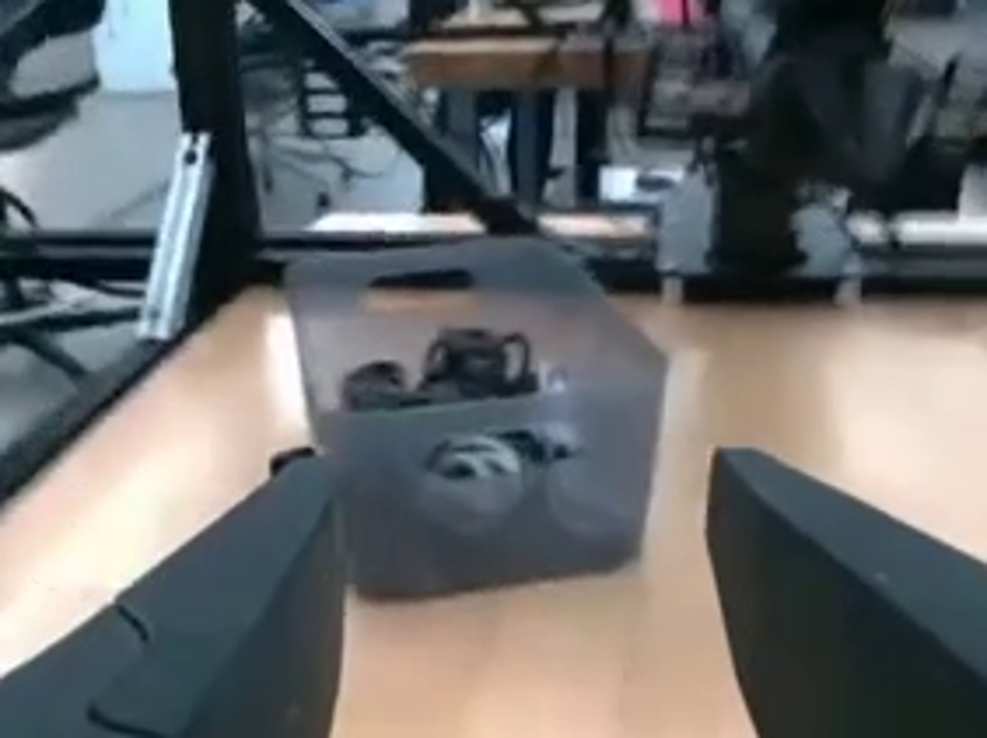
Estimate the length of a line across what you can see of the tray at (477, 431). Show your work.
True span ≈ 13.0 cm
Edges: (317, 433), (663, 383)
Apparent span = sqrt((663 - 317)^2 + (433 - 383)^2) = 350 px
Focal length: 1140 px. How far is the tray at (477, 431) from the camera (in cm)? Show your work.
Distance = focal length * true span / apparent span = 1140 * 13.0 / 350 = 42.3 cm
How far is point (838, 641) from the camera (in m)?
0.082
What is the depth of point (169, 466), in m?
0.537
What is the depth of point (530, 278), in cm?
57.3
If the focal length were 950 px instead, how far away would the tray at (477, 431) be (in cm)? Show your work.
Distance = focal length * true span / apparent span = 950 * 13.0 / 350 = 35.3 cm
